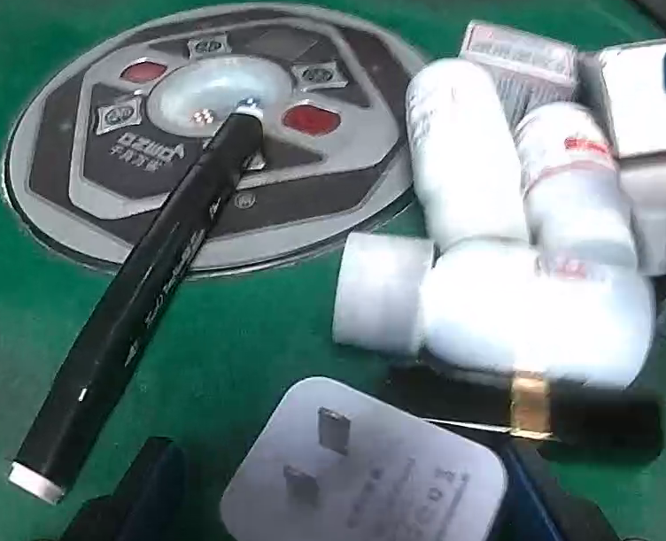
| the point at [198, 490] observed depth | 0.120 metres |
| dist the point at [198, 490] to the point at [586, 79] | 0.178 metres |
| measured depth of the point at [592, 19] | 0.316 metres |
| lens-to-point at [210, 257] distance | 0.165 metres |
| greater camera distance (the point at [343, 330], the point at [586, 79]) | the point at [586, 79] |
| the point at [638, 113] depth from viewpoint | 0.147 metres |
| the point at [210, 257] to the point at [592, 19] straight line | 0.313 metres |
| the point at [593, 81] observed depth | 0.161 metres |
